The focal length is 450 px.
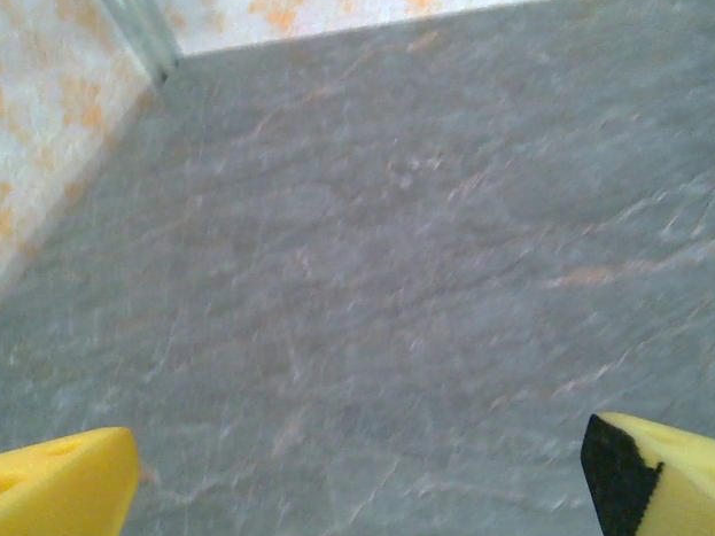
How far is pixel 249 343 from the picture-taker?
0.244 metres

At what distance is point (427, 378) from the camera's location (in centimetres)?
21.0

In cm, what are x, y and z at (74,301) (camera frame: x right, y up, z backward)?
(-19.0, -2.2, -29.7)

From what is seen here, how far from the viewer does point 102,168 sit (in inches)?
15.63

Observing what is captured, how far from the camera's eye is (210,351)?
247 mm

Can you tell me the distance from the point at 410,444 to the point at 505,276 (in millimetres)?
99

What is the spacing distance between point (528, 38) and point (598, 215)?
0.203 m

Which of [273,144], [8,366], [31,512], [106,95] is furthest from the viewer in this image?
[106,95]

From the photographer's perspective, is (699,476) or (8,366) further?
(8,366)

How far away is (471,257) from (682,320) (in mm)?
99

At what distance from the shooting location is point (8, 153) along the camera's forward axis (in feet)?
1.154

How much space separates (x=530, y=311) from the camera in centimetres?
21.9

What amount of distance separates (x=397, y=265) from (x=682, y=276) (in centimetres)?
13.7

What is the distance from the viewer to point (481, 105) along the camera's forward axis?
1.078 ft

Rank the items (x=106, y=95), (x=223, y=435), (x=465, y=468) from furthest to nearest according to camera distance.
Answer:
(x=106, y=95), (x=223, y=435), (x=465, y=468)

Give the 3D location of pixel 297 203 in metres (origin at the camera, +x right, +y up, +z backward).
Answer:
(-0.041, 0.044, -0.307)

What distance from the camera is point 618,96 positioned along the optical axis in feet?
0.988

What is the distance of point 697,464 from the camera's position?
71 mm

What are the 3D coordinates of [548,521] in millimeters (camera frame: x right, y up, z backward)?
(70, -94, -165)

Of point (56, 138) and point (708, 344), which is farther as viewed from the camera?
point (56, 138)

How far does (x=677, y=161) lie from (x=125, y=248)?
1.169 ft

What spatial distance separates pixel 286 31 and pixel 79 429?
1.354 feet

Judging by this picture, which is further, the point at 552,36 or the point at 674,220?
the point at 552,36
